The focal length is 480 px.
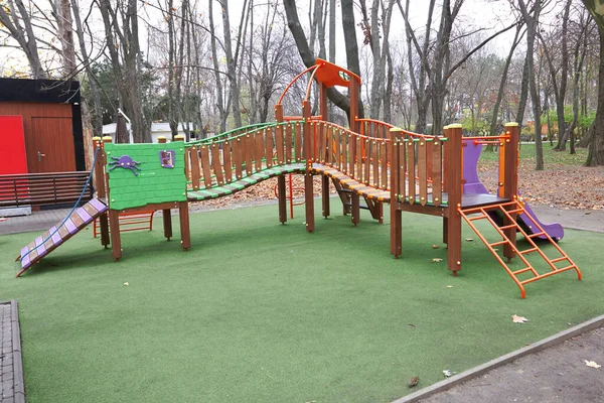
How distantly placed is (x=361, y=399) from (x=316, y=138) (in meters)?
6.01

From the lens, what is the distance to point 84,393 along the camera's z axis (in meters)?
3.09

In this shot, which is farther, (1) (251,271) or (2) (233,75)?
(2) (233,75)

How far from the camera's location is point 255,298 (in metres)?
4.96

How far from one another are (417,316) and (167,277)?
3166 millimetres

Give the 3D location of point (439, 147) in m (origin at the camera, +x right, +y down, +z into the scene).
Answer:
(1.61, -0.63, 5.61)

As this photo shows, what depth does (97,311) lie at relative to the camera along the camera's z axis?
15.5 feet

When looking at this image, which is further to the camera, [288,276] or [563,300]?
[288,276]

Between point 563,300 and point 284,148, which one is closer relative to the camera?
point 563,300

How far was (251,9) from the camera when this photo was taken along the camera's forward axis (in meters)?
23.5

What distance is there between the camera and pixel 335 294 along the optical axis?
16.4ft

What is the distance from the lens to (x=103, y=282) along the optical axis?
578cm

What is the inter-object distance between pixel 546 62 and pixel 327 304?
128 ft

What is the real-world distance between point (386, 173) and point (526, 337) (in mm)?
3279

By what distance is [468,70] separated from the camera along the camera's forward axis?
40500 mm

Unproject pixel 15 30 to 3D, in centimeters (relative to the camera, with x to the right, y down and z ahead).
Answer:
(-1066, -635, 1778)

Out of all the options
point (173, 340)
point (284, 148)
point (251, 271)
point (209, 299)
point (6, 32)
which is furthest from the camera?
point (6, 32)

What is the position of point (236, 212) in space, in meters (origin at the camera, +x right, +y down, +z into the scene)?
(-1.56, 0.25, 11.29)

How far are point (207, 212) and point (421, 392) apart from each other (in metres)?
9.10

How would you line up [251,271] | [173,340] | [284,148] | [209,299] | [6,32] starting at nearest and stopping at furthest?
[173,340] < [209,299] < [251,271] < [284,148] < [6,32]

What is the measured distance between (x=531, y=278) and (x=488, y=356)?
2.09 metres

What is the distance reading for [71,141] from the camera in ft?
46.0

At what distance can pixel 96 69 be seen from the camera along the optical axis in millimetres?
30453
